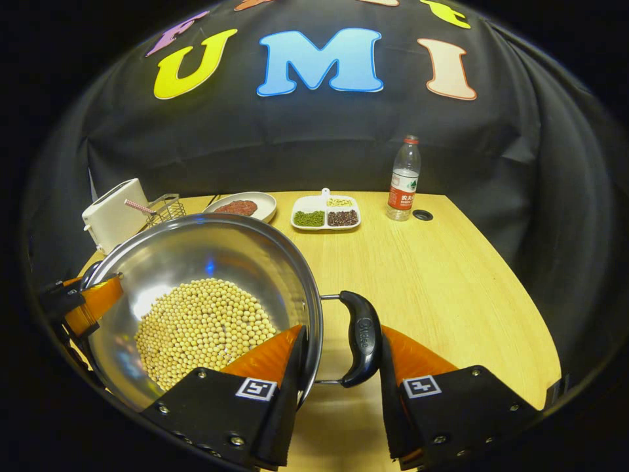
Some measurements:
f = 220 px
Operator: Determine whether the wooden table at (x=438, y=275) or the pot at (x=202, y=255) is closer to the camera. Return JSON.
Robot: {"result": "pot"}
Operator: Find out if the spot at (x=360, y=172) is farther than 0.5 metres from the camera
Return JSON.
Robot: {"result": true}
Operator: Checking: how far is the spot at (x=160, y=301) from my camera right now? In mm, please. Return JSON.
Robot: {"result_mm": 203}
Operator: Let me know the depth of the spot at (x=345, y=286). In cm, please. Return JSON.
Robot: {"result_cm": 32.7}
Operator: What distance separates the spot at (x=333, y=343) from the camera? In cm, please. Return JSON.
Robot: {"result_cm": 24.2}
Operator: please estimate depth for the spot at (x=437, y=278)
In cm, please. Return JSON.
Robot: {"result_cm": 32.1}
